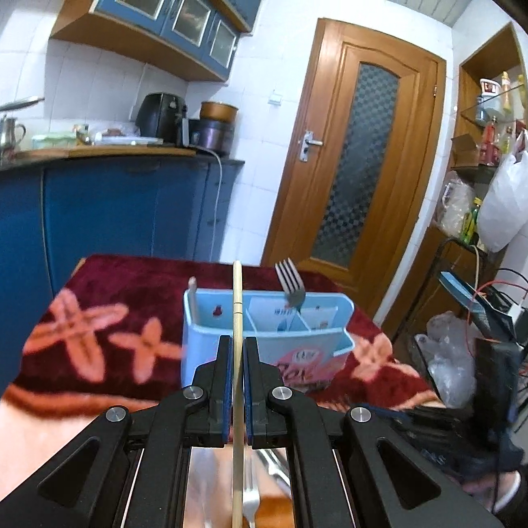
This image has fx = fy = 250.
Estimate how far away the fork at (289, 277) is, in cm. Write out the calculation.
Actual size ≈ 5.7 cm
Edges: (282, 260), (301, 307)
Size in the image = √((301 − 282)² + (307 − 260)²) = 51 px
Depth = focal length × actual size ÷ size in the image = 250 × 5.7 ÷ 51 = 27.9 cm
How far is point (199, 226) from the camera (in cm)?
128.8
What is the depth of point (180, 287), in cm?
42.3
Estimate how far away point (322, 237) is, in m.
1.435
